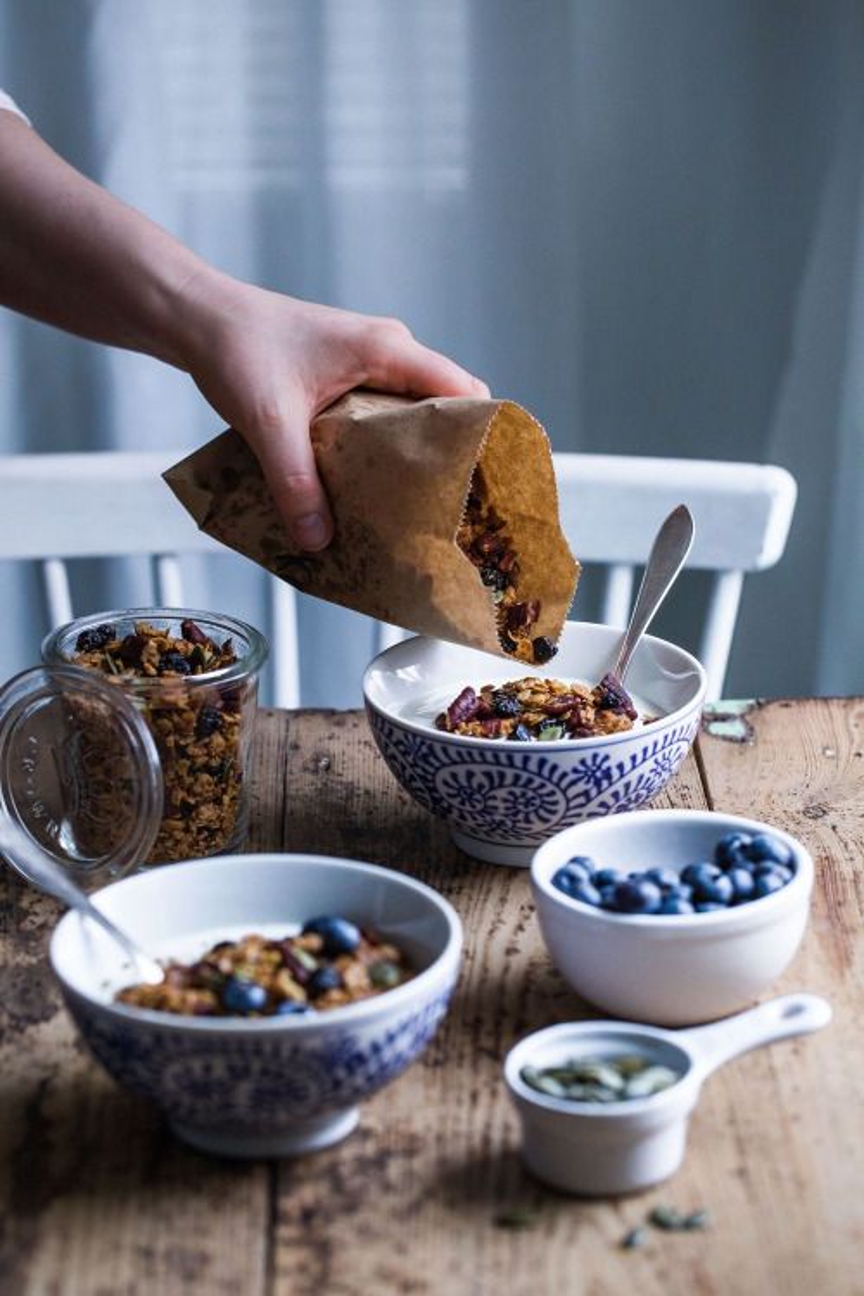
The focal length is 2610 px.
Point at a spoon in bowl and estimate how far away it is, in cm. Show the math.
Position in the image: (657, 581)
Opposite edges: (616, 678), (686, 507)
Size in pixels = sqrt((686 - 616)^2 + (678 - 507)^2) = 185 px
Physical size: about 8.6 cm
Depth = focal length * physical size / size in pixels = 2610 * 8.6 / 185 = 121.3 cm
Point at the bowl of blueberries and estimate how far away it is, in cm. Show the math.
Position in the image: (673, 911)
Opposite edges: (538, 914), (807, 908)
Size in pixels = sqrt((807 - 538)^2 + (914 - 908)^2) = 269 px
Physical size: about 10.0 cm
Depth = focal length * physical size / size in pixels = 2610 * 10.0 / 269 = 97.0 cm
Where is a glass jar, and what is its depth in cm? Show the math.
Position in the image: (170, 719)
Opposite edges: (149, 609), (184, 857)
Size in pixels = sqrt((184 - 149)^2 + (857 - 609)^2) = 250 px
Physical size: about 10.6 cm
Depth = focal length * physical size / size in pixels = 2610 * 10.6 / 250 = 110.7 cm
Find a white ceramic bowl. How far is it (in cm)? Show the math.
Position in the image: (261, 1053)
Opposite edges: (68, 1004), (451, 987)
Size in pixels = sqrt((451 - 68)^2 + (1004 - 987)^2) = 383 px
Physical size: about 13.0 cm
Depth = focal length * physical size / size in pixels = 2610 * 13.0 / 383 = 88.6 cm
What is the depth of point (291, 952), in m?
0.920
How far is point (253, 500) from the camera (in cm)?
115.8
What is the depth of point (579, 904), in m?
0.962
